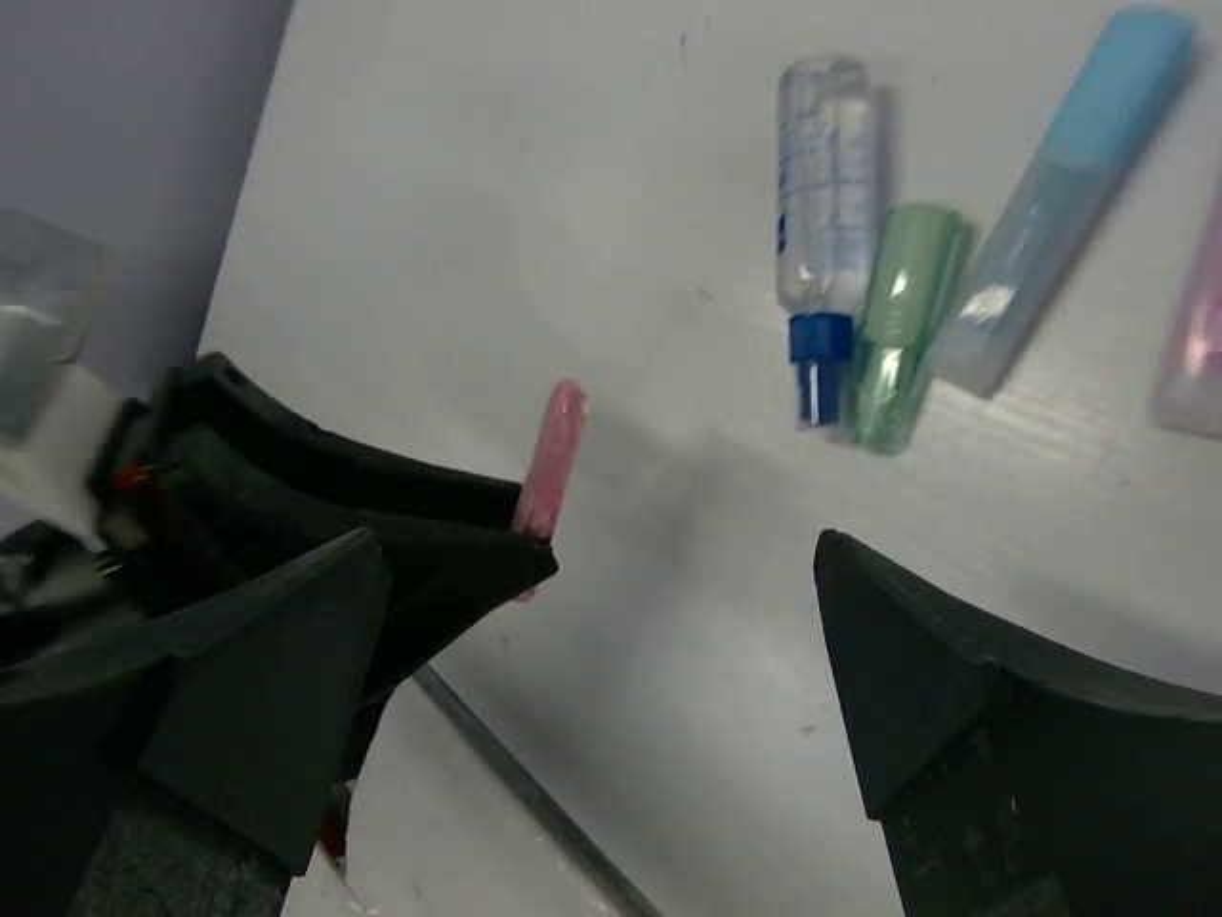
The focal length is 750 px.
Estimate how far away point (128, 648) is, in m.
0.09
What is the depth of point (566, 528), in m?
0.36
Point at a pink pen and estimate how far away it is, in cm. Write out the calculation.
Position in the image: (541, 501)
Endpoints: (530, 534), (575, 382)
Size in the image = √((575 − 530)² + (534 − 382)²) = 159 px
True size ≈ 5.5 cm
Distance from the camera = focal length × true size / size in the image = 750 × 5.5 / 159 = 25.9 cm
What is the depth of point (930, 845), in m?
0.09
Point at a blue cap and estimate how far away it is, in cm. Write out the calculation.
Position in the image: (1127, 85)
Endpoints: (1083, 68), (1161, 112)
Size in the image = √((1161 − 1083)² + (112 − 68)²) = 90 px
True size ≈ 2.6 cm
Distance from the camera = focal length × true size / size in the image = 750 × 2.6 / 90 = 21.7 cm
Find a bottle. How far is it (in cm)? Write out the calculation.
Position in the image: (825, 100)
Endpoints: (825, 425), (830, 58)
Size in the image = √((830 − 825)² + (425 − 58)²) = 367 px
True size ≈ 13.6 cm
Distance from the camera = focal length × true size / size in the image = 750 × 13.6 / 367 = 27.8 cm
